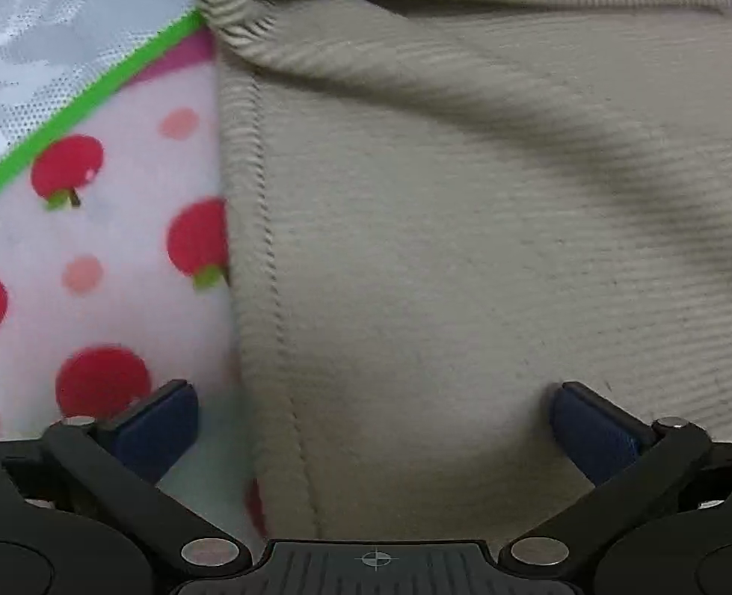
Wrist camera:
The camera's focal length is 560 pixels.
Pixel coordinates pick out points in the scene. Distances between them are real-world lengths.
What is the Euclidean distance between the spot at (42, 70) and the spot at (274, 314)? 168 millimeters
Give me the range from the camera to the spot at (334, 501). 139 millimeters
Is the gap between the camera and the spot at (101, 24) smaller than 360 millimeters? yep
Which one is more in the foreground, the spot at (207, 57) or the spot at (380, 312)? the spot at (380, 312)
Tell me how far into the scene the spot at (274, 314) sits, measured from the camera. 157 millimeters
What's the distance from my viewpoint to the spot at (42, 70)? 208 millimeters
